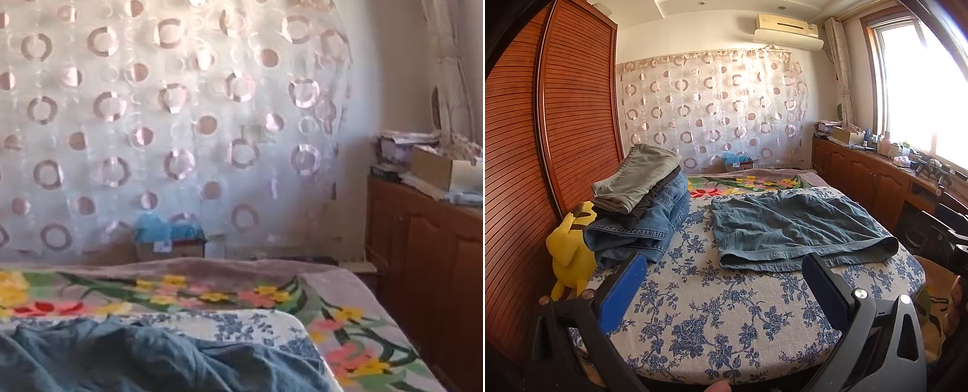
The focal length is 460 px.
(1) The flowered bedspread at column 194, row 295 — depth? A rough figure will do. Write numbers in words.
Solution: Four feet
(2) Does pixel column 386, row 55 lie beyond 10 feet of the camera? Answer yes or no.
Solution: No
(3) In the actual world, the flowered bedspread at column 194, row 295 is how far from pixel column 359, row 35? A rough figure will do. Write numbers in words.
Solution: Five feet
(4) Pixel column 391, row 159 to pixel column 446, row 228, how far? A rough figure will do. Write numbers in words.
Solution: Two feet
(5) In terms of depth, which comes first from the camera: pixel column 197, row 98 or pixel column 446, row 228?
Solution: Pixel column 446, row 228
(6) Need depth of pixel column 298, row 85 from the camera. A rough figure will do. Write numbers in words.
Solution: Seven feet
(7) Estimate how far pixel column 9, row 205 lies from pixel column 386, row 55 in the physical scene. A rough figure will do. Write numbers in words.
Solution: Seven feet
